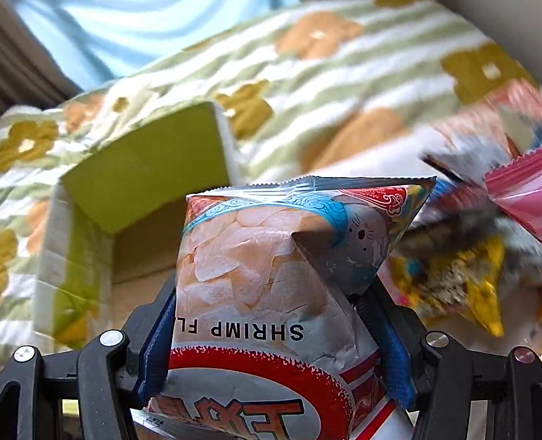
Is the point at [329, 153] in front of the point at [370, 419], as seen from the camera?
Answer:
No.
What is the depth value of the point at [416, 234] (millimetres)?
Answer:
Approx. 269 mm.
How much greater is the camera distance to the point at [29, 109] than to the point at [66, 180] (millimetres)?
Answer:
Approx. 670 mm.
Which has the lower depth value, the point at [285, 256] or the point at [77, 324]?
Answer:
The point at [285, 256].
